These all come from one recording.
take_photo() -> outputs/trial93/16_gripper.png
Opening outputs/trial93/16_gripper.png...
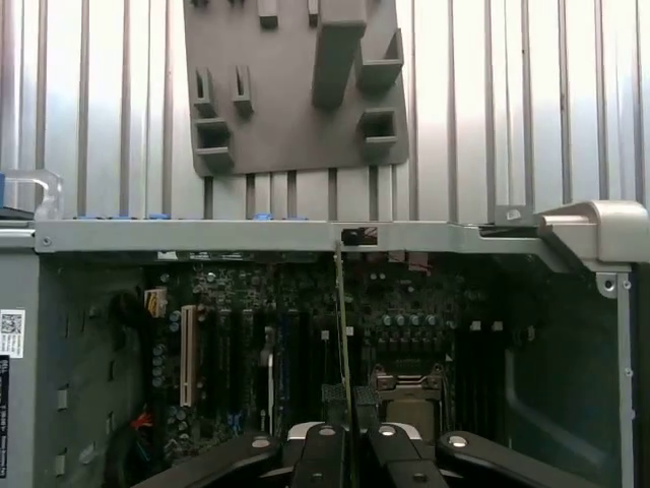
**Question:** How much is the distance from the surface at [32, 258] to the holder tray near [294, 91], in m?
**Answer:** 0.27

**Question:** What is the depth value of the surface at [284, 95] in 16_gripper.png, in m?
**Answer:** 0.39

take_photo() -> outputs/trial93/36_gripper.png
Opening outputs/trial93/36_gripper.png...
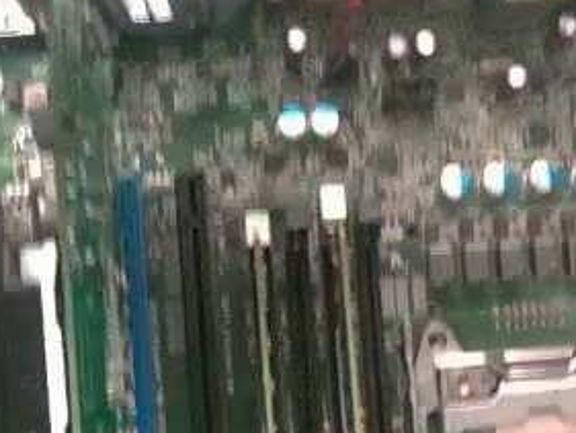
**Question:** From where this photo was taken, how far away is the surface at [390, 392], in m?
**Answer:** 0.23

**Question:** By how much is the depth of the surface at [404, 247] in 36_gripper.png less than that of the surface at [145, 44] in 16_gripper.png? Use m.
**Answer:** 0.15

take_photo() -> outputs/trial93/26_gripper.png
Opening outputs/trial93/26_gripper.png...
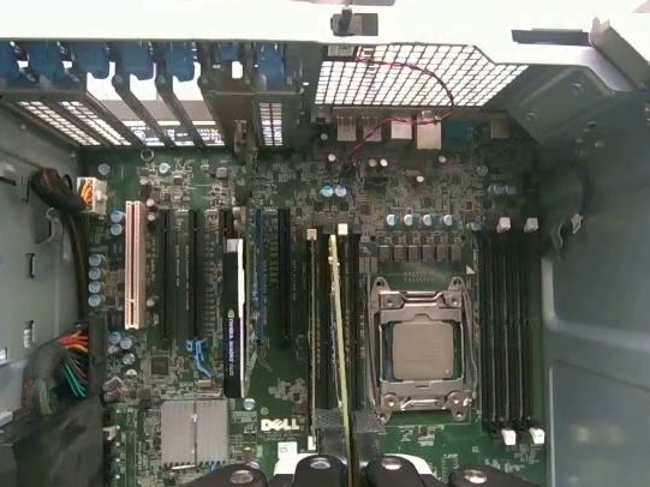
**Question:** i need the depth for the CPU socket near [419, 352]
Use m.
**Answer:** 0.33

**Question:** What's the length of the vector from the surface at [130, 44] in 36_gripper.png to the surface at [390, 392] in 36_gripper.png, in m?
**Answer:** 0.13

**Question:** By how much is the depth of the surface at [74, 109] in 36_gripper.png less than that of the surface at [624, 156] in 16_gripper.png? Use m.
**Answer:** 0.23

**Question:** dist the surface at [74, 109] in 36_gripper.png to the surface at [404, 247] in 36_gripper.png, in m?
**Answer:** 0.10

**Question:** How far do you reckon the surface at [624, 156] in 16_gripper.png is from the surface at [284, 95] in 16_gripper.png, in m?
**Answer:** 0.35

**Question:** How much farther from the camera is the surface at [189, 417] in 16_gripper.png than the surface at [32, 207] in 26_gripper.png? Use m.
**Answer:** 0.09

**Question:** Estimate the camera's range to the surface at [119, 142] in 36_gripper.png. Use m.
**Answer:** 0.24

